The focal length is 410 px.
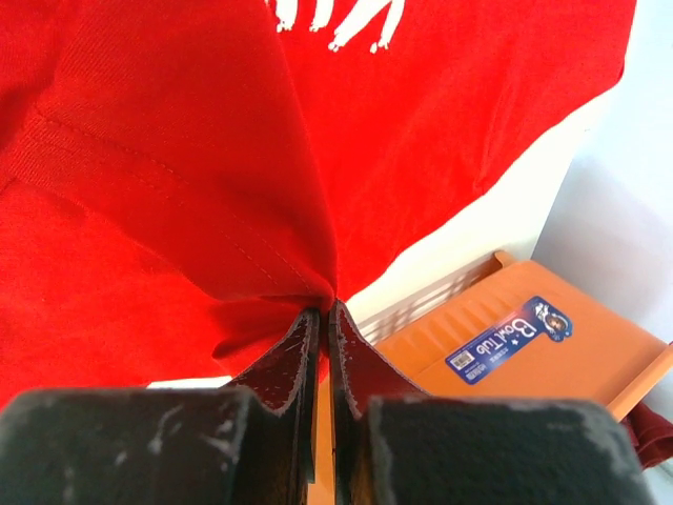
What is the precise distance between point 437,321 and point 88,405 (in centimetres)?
34.3

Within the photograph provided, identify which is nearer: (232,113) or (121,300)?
(232,113)

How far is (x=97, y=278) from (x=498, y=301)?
319mm

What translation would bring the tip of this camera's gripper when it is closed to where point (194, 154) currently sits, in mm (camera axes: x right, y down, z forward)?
(-50, -59, 6)

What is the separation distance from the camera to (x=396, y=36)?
0.647 ft

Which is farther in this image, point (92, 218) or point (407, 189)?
point (407, 189)

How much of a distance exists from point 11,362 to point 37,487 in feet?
0.669

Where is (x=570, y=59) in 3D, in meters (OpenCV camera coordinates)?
(0.162, -0.136, 0.282)

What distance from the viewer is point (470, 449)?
0.103 ft

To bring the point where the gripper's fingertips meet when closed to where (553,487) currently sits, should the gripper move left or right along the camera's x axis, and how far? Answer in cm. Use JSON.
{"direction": "right", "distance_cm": 2.0}

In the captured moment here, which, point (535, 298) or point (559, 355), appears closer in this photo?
point (559, 355)

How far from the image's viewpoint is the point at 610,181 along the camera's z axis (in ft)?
1.314

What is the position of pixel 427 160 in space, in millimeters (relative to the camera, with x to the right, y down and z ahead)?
(59, -62, 268)

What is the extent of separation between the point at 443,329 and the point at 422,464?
332 millimetres

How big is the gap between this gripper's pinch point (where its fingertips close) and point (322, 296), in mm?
12

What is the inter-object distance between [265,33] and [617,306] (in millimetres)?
477

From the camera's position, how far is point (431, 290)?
0.395m

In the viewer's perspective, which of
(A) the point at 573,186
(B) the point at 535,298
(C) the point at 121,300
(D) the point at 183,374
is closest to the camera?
(C) the point at 121,300

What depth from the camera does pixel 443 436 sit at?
3.2 centimetres

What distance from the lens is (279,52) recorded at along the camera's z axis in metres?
0.147

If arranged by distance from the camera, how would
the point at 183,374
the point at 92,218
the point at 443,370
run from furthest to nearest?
the point at 443,370 → the point at 183,374 → the point at 92,218

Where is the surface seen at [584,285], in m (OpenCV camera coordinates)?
(0.286, 0.034, 0.471)

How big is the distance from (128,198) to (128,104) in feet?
0.115

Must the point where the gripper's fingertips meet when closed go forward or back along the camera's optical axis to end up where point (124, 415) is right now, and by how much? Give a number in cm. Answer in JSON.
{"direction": "back", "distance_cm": 11.6}

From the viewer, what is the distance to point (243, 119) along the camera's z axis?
151 millimetres

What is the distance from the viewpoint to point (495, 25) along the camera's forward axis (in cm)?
22.5

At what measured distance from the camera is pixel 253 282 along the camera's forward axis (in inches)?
6.75
